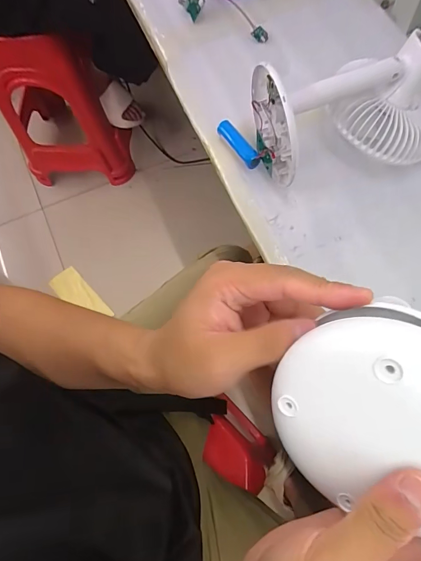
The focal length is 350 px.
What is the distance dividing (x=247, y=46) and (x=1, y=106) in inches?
43.02

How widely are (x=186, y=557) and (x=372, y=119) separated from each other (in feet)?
1.606

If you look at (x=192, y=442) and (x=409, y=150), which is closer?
(x=409, y=150)

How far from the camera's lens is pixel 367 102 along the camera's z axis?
0.374 metres

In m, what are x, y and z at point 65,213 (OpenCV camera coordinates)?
(-0.584, -0.252, 1.552)

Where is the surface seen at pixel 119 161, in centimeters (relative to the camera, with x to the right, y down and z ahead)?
(-33.4, -42.5, 144.3)

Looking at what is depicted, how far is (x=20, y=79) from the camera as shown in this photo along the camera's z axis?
1193 millimetres

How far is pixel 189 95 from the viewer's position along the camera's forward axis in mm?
630

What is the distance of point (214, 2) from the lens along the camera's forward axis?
21.75 inches

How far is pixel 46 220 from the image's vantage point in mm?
1548

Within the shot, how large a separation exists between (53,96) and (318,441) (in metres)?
1.803

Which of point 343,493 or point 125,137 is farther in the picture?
point 125,137

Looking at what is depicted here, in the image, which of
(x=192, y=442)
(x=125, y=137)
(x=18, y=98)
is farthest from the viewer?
(x=18, y=98)

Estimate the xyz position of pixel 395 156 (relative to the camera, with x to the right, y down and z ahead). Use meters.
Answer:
(0.194, -0.124, 0.380)

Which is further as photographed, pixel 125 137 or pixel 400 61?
pixel 125 137

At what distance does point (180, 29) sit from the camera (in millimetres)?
561

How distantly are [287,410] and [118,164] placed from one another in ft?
4.639

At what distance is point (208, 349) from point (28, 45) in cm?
122.4

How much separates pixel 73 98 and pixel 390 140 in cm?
110.9

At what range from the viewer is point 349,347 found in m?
0.154

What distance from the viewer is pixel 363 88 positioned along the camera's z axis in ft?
1.201

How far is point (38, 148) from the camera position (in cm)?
138.4

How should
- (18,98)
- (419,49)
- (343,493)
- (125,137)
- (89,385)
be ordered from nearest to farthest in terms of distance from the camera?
1. (343,493)
2. (89,385)
3. (419,49)
4. (125,137)
5. (18,98)
